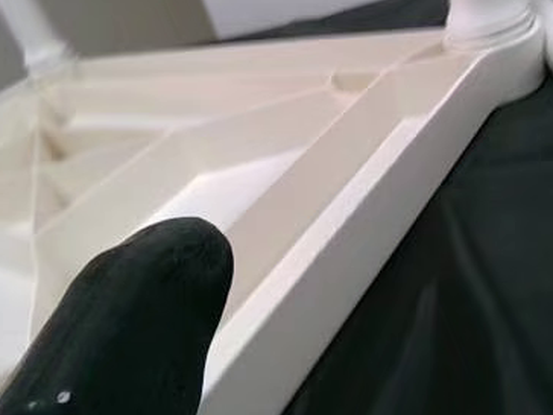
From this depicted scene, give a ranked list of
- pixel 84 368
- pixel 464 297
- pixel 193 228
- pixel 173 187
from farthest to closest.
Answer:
pixel 173 187 → pixel 464 297 → pixel 193 228 → pixel 84 368

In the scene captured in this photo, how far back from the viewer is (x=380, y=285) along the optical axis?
23.0 cm

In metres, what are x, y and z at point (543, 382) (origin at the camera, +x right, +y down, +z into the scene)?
(0.077, 0.051, 0.175)

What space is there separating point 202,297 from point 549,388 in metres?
0.128

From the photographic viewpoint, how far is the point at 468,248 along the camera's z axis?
23.0 cm

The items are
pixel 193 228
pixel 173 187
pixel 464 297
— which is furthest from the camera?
pixel 173 187

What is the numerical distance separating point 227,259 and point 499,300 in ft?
0.451

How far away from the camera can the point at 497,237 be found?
9.05 inches

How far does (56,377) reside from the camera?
67 mm

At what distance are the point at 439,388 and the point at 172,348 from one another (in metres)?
0.130

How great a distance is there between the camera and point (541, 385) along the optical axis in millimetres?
175

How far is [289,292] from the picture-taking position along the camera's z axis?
0.193 meters

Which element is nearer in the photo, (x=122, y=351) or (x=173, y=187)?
(x=122, y=351)

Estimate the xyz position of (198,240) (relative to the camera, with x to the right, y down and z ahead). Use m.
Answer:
(-0.011, 0.005, 0.092)

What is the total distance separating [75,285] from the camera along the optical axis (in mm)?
83

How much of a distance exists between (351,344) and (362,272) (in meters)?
0.025

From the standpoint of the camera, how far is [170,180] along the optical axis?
1.138 ft

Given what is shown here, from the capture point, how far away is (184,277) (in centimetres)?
8.5

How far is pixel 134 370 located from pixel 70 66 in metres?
0.507

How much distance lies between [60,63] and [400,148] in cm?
38.8

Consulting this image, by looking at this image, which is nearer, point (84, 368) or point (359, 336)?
point (84, 368)

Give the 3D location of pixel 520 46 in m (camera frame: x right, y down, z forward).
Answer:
(0.121, -0.080, 0.289)
